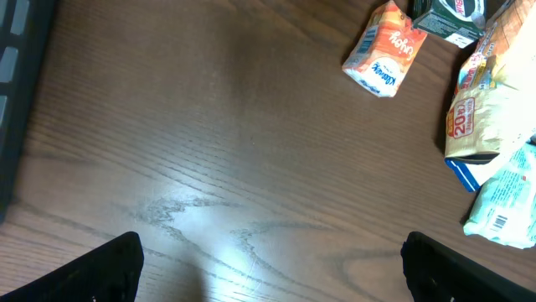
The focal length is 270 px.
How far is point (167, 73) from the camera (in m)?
0.258
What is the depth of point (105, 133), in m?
0.260
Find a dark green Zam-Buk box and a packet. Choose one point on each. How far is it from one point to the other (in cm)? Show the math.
Dark green Zam-Buk box: at (450, 19), depth ~ 23.7 cm
Packet: at (378, 62), depth ~ 24.4 cm
Gap in the image plane ~ 7.1 cm
Depth gap = 24.4 - 23.7 = 0.7 cm
Straight-line distance = sqrt(gap in the image plane**2 + depth gap**2) = sqrt(7.1**2 + 0.7**2) = 7.1 cm
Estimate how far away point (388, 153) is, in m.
0.298
